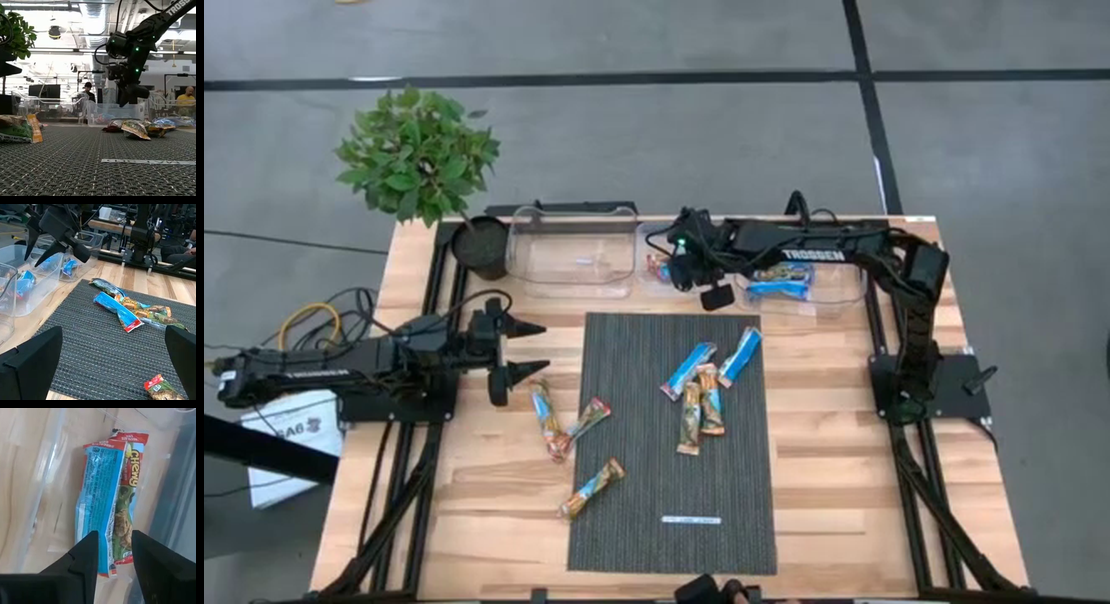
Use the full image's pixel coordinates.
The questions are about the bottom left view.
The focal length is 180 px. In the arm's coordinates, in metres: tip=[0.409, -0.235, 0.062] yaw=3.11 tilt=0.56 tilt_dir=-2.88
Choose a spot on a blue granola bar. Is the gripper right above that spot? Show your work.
Blue granola bar: pixel (97, 494)
Where the gripper would land: (79, 517)
Offset right in the picture ≈ 0.013 m
Offset up in the picture ≈ 0.019 m
Picture right, in the arm's axes = (cos(yaw), sin(yaw)) = (cos(3.11), sin(3.11)) = (-1.000, 0.032)
Picture up, in the arm's axes = (-sin(yaw), cos(yaw)) = (-0.032, -1.000)
Move = offset right × picture right + offset up × picture up = 0.013 × (-1.000, 0.032) + 0.019 × (-0.032, -1.000) = (-0.014, -0.019) m
Target = tip + move = (0.409, -0.235) + (-0.014, -0.019) = (0.395, -0.254) m
Distance to move = √((-0.014)² + (-0.019)²) = 0.024 m
Lined up (within 0.02 m)? 0.024 ≥ 0.02, so no
